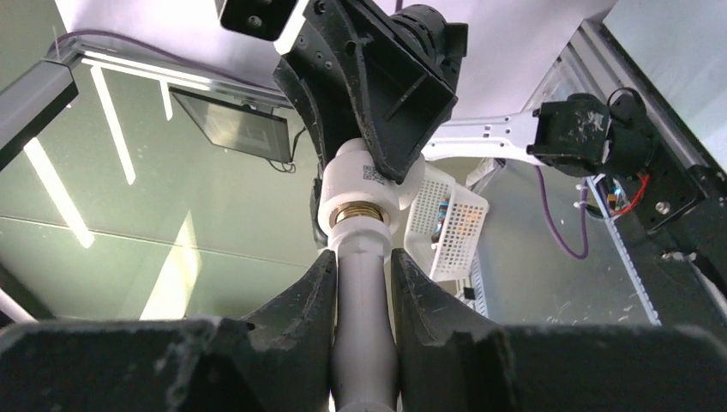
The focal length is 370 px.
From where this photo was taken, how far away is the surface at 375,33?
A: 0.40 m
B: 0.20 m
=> B
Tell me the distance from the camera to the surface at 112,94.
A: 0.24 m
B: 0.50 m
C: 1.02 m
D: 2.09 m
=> C
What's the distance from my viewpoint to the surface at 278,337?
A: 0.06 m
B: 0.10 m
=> A
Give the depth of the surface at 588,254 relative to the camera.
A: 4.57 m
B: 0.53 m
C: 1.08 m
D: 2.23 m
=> B
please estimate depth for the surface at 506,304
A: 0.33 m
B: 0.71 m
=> B
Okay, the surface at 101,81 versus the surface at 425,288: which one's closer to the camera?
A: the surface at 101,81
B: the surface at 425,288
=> B
